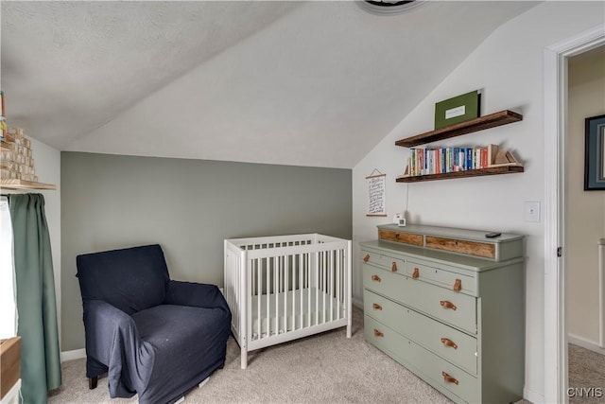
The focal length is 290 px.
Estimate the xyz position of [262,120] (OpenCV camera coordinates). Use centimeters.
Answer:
(-34, -69, 244)

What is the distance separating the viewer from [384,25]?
1762 millimetres

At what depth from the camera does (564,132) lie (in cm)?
170

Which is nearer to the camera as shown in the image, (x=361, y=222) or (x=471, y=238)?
(x=471, y=238)

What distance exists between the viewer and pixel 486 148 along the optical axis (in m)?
2.02

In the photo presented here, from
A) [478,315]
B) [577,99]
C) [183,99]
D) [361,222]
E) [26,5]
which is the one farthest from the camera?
[361,222]

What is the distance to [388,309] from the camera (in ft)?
7.37

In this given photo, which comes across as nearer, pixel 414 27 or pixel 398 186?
pixel 414 27

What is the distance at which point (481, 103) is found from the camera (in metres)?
2.12

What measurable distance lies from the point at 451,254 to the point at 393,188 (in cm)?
108

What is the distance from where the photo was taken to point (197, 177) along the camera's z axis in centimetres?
274

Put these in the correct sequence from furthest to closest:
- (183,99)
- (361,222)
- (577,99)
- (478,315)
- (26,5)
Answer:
(361,222), (577,99), (183,99), (478,315), (26,5)

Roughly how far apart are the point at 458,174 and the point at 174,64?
2.00 metres

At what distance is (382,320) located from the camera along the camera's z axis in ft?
7.56

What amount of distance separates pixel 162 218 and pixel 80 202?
1.98 feet

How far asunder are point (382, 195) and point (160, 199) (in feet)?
7.18

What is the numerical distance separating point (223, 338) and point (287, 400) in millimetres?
617

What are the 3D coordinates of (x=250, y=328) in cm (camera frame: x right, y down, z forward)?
(-40, 96, 218)

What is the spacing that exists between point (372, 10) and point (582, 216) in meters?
2.44

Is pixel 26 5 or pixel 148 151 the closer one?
pixel 26 5

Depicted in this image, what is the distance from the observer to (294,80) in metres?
2.08

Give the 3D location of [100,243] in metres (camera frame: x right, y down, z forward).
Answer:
(-1.67, 0.34, 2.38)

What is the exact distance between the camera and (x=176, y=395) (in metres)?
1.76
